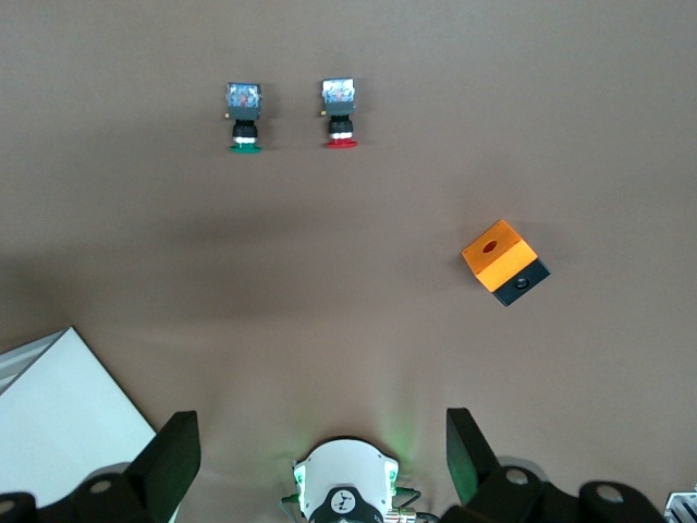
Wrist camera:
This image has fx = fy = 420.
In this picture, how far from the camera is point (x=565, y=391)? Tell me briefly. Looks like 70.2 centimeters.
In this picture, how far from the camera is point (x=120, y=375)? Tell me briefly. Looks like 67.3 centimeters.
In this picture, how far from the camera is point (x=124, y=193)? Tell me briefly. Looks like 54.6 centimeters.
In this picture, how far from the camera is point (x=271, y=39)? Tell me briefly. Looks like 47.2 centimeters.
